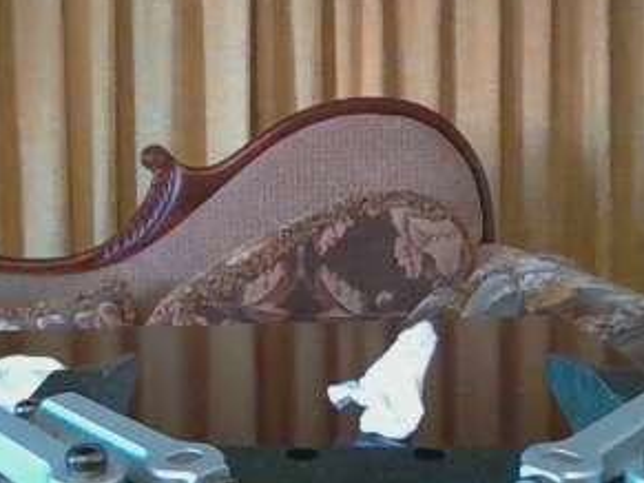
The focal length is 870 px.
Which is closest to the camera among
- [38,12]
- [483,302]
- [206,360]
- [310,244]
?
[206,360]

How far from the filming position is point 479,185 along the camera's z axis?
2118 mm

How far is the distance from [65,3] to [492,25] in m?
1.286

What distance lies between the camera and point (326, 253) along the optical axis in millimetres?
1824

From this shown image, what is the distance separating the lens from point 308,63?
258.8 centimetres

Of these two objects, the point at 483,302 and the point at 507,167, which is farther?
the point at 507,167

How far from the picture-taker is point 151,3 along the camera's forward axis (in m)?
2.486

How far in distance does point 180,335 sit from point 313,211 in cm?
102.2

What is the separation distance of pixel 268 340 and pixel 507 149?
1.986m

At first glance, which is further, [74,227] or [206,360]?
[74,227]

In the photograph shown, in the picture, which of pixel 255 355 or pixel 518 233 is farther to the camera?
pixel 518 233

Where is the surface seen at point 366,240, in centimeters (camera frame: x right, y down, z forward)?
(9.2, -0.5, 182.5)

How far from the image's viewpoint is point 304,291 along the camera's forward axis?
1.814 meters

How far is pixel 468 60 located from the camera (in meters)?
2.644

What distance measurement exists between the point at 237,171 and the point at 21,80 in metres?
0.845

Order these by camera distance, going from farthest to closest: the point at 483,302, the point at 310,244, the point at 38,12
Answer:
the point at 38,12, the point at 310,244, the point at 483,302

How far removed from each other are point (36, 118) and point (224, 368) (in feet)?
6.379

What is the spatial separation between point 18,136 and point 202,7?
0.660 meters

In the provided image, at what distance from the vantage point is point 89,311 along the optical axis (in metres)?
1.838

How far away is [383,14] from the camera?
8.566ft

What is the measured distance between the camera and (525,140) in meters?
2.693

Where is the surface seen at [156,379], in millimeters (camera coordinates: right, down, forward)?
(-138, 114, 729)

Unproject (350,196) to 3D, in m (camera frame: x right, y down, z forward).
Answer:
(0.066, -0.108, 2.006)
